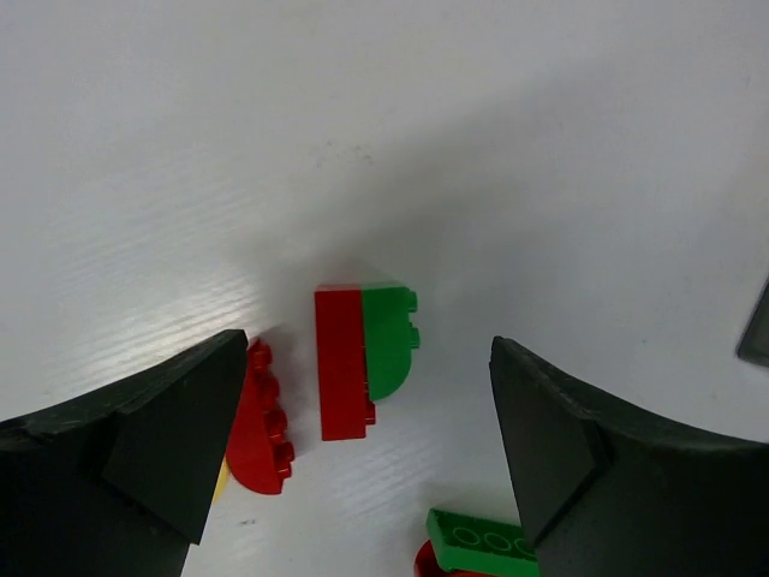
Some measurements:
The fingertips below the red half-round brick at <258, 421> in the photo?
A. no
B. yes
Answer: A. no
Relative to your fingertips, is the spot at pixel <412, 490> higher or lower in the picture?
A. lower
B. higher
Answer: A. lower
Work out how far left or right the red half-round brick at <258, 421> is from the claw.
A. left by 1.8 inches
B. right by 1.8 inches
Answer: A. left by 1.8 inches
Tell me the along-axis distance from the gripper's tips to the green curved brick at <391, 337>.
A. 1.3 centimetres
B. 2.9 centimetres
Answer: B. 2.9 centimetres
